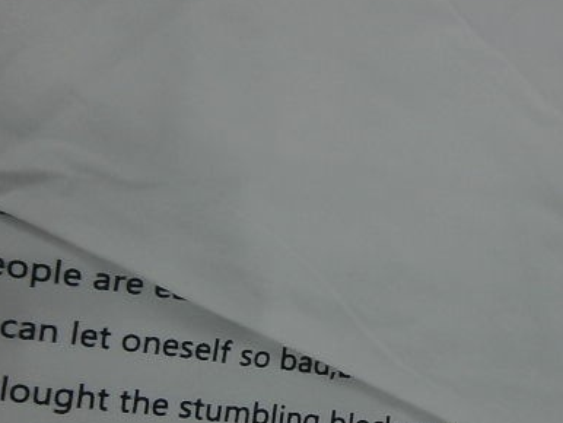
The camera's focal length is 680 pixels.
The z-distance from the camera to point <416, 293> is 282 millimetres.
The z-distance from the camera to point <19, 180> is 254 millimetres.
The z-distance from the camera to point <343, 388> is 272 millimetres.
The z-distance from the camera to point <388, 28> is 293 millimetres.
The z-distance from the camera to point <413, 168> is 288 millimetres.
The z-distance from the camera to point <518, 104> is 302 millimetres.
